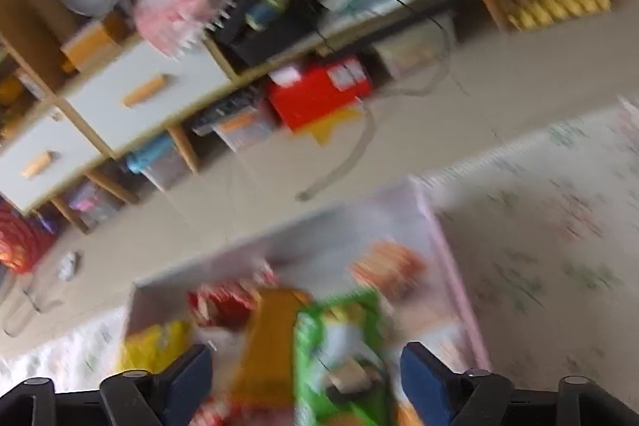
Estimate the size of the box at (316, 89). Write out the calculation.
Physical span ≈ 21.8 cm
Edge pixels: (275, 109), (362, 67)
Span in pixels = √((362 − 275)² + (109 − 67)²) = 97 px
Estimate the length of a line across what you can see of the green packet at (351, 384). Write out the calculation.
Physical span ≈ 5.0 cm
Edge pixels: (295, 393), (387, 380)
Span in pixels = √((387 − 295)² + (393 − 380)²) = 93 px
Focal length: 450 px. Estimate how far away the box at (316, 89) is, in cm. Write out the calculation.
Depth = focal length × physical span / span in pixels = 450 × 21.8 / 97 = 101.1 cm
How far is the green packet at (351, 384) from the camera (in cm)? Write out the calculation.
Depth = focal length × physical span / span in pixels = 450 × 5.0 / 93 = 24.2 cm
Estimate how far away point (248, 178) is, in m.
1.030
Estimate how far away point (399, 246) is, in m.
0.289
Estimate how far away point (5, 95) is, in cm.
99.0
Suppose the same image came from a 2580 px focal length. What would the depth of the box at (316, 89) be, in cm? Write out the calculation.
Depth = focal length × physical span / span in pixels = 2580 × 21.8 / 97 = 579.8 cm
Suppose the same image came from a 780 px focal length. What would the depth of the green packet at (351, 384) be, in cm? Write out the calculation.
Depth = focal length × physical span / span in pixels = 780 × 5.0 / 93 = 41.9 cm
